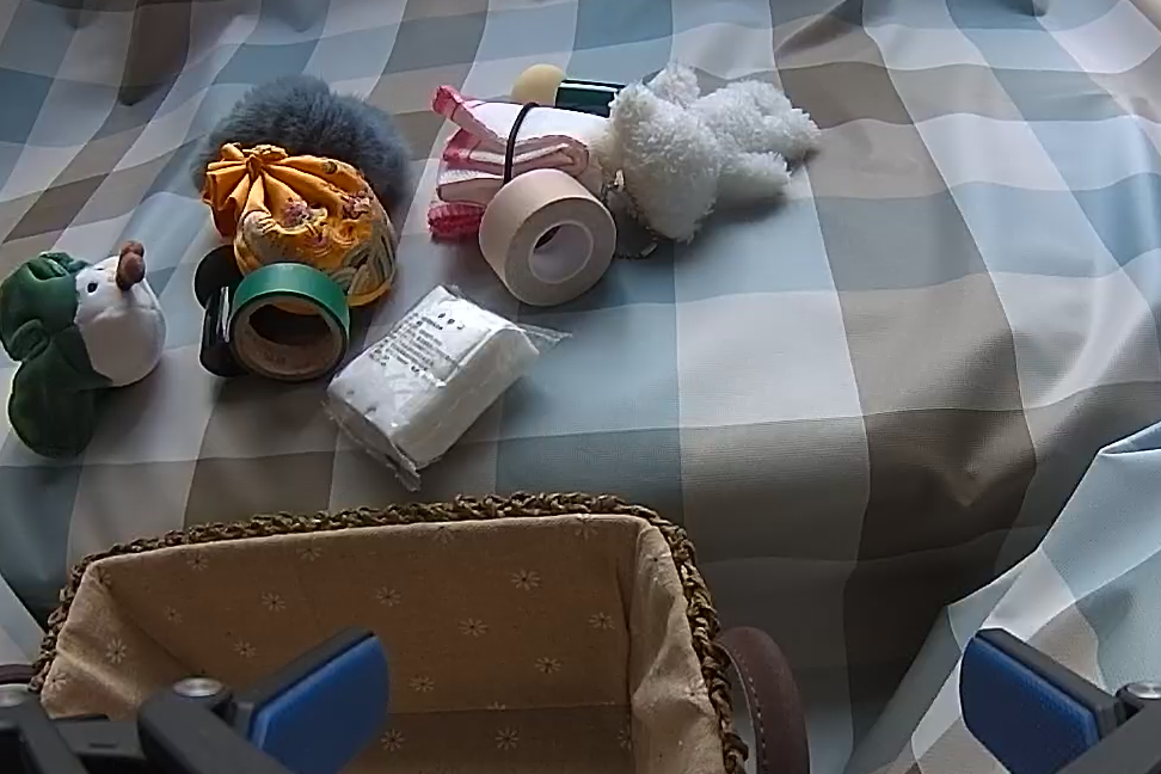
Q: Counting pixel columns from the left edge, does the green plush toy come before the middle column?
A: Yes
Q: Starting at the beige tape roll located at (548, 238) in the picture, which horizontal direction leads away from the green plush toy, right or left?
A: Right
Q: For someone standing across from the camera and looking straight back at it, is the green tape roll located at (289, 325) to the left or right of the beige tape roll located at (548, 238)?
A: Right
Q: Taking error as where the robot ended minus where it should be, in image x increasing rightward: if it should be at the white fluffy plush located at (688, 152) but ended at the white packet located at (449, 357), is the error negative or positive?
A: Negative
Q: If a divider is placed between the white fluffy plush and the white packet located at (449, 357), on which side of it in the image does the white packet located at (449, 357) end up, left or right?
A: Left
